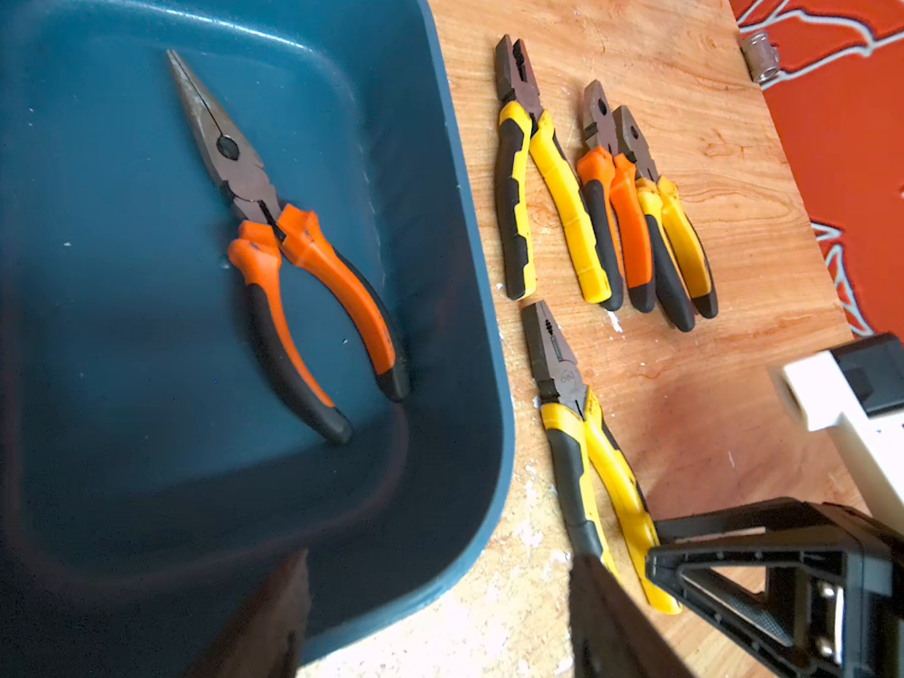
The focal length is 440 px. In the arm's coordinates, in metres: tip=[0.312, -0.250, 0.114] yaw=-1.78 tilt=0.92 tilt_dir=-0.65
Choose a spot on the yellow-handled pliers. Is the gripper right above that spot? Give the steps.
Yellow-handled pliers: pixel (527, 133)
Where the gripper would land: (312, 536)
Gap right in the image: about 0.115 m
Gap up in the image: about 0.216 m
Image right, in the arm's axes = (cos(yaw), sin(yaw)) = (cos(-1.78), sin(-1.78)) = (-0.208, -0.978)
Image up, in the arm's axes = (-sin(yaw), cos(yaw)) = (0.978, -0.208)
Move = gap right * image right + gap up * image up = 0.115 * (-0.208, -0.978) + 0.216 * (0.978, -0.208) = (0.187, -0.157) m
New position = tip + move = (0.312, -0.250) + (0.187, -0.157) = (0.499, -0.407) m
Distance to move = sqrt(0.187^2 + (-0.157)^2) = 0.244 m
Lined up (within 0.02 m)? 0.244 >= 0.02, so no
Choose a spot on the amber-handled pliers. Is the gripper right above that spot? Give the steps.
Amber-handled pliers: pixel (580, 440)
Where the gripper would land: (312, 536)
Gap right in the image: about 0.137 m
Gap up in the image: about 0.038 m
Image right, in the arm's axes = (cos(yaw), sin(yaw)) = (cos(-1.78), sin(-1.78)) = (-0.208, -0.978)
Image up, in the arm's axes = (-sin(yaw), cos(yaw)) = (0.978, -0.208)
Move = gap right * image right + gap up * image up = 0.137 * (-0.208, -0.978) + 0.038 * (0.978, -0.208) = (0.009, -0.142) m
New position = tip + move = (0.312, -0.250) + (0.009, -0.142) = (0.321, -0.392) m
Distance to move = sqrt(0.009^2 + (-0.142)^2) = 0.142 m
Lined up (within 0.02 m)? 0.142 >= 0.02, so no
